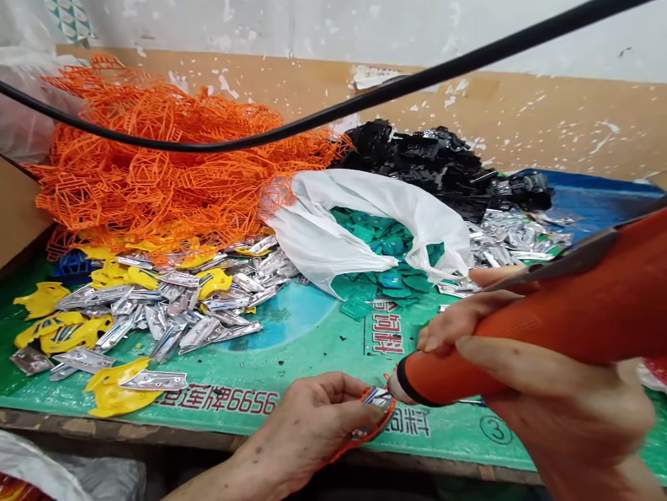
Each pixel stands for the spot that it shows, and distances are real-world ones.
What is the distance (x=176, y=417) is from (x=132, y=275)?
0.818ft

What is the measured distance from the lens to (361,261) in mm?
386

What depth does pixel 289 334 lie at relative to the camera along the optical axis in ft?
1.129

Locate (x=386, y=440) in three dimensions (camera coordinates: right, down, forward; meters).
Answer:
(0.052, 0.247, 0.246)

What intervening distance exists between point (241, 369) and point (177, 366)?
0.248 feet

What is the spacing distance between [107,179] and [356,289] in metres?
0.465

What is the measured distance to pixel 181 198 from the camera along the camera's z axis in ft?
1.550

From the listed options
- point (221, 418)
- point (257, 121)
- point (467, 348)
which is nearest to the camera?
point (467, 348)

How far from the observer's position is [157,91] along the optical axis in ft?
1.451

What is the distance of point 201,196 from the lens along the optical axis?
1.557 feet

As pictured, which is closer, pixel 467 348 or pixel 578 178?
pixel 467 348

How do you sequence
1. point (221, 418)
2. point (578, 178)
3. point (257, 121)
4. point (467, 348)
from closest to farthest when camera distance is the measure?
point (467, 348), point (221, 418), point (257, 121), point (578, 178)

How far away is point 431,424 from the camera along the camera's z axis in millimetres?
264

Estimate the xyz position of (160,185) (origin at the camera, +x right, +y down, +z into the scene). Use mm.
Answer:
(-282, -138, 435)

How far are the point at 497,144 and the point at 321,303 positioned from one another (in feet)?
2.639

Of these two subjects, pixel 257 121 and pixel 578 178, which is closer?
pixel 257 121

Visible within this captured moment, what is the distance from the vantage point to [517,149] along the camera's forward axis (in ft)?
2.662

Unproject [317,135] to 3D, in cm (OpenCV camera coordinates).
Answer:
(-4.0, -36.3, 66.8)

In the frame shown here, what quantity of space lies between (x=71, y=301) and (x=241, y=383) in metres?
0.284

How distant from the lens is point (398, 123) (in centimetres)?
76.8

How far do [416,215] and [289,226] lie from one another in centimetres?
21.0

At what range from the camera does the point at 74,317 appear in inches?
12.15

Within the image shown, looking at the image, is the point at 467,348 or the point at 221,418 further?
the point at 221,418
